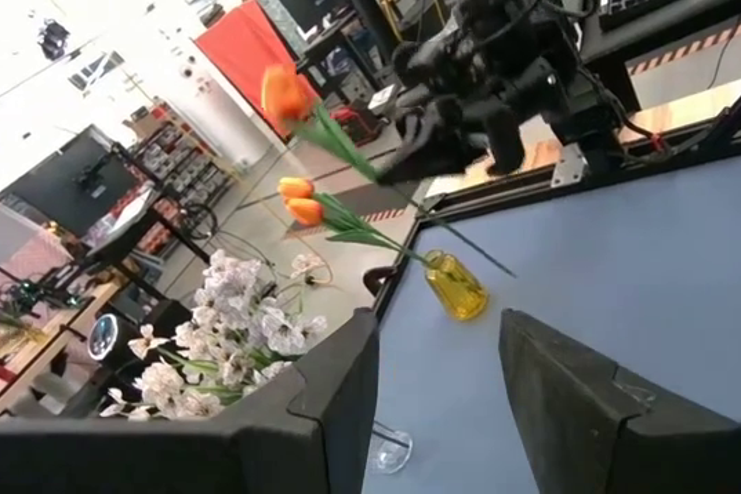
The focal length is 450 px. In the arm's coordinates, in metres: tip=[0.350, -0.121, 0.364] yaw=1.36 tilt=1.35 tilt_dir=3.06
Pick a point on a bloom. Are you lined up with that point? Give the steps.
Bloom: pixel (283, 98)
Where the gripper would land, going straight down: below the image
Offset right in the image ≈ -0.100 m
Offset up in the image ≈ 0.276 m
Image right, in the arm's axes = (cos(yaw), sin(yaw)) = (cos(1.36), sin(1.36)) = (0.209, 0.978)
Image up, in the arm's axes = (-sin(yaw), cos(yaw)) = (-0.978, 0.209)
Move = offset right × image right + offset up × image up = -0.100 × (0.209, 0.978) + 0.276 × (-0.978, 0.209) = (-0.291, -0.040) m
Target = tip + move = (0.350, -0.121) + (-0.291, -0.040) = (0.059, -0.161) m
Distance to move = √((-0.291)² + (-0.040)²) = 0.294 m
Lined up (within 0.02 m)? 0.294 ≥ 0.02, so no
